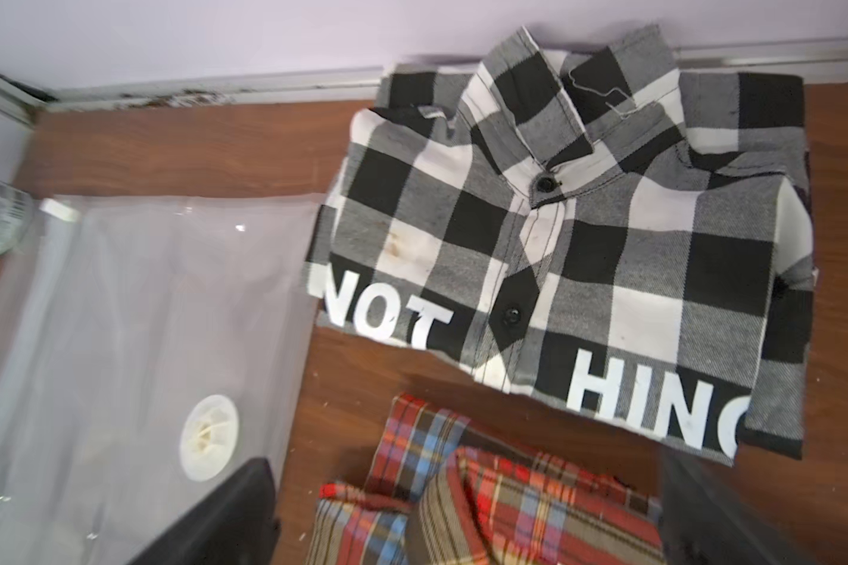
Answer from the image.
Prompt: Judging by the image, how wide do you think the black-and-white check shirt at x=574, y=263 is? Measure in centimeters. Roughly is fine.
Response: around 31cm

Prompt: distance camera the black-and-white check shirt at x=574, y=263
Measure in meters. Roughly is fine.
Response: around 0.26m

